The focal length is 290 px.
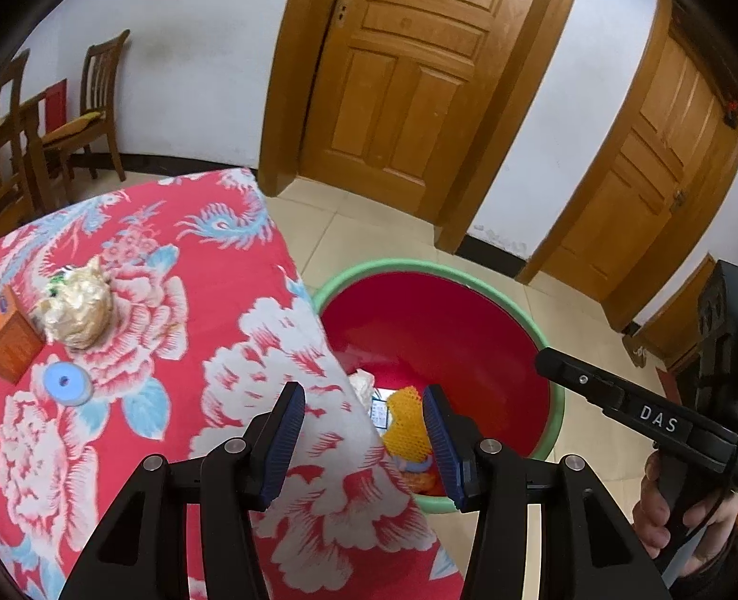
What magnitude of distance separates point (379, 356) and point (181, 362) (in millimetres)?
295

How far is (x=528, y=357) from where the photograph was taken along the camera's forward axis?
0.273 meters

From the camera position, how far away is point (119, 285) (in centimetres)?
16.8

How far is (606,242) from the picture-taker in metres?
1.255

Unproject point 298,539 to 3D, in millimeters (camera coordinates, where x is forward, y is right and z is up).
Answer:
(105, -35, -117)

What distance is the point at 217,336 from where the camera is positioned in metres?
0.169

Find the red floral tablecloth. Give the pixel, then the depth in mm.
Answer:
[193,322], 170 mm

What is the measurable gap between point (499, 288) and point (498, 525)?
4.456ft

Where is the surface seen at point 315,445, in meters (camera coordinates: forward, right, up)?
(0.142, -0.029, -0.078)

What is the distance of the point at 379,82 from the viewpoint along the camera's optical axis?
105.1 centimetres

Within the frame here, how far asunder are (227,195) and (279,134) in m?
1.018

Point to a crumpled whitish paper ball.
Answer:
(77, 310)

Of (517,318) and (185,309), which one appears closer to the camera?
(185,309)

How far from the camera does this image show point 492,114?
3.090ft

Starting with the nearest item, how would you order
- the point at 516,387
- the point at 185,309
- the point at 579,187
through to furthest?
the point at 185,309 → the point at 516,387 → the point at 579,187

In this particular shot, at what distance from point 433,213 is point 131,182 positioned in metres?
1.700

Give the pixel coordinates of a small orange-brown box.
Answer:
(13, 338)

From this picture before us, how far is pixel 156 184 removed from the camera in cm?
26.6

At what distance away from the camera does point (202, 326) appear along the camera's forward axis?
0.170 m

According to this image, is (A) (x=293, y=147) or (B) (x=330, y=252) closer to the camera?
(B) (x=330, y=252)

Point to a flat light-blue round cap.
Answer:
[65, 383]
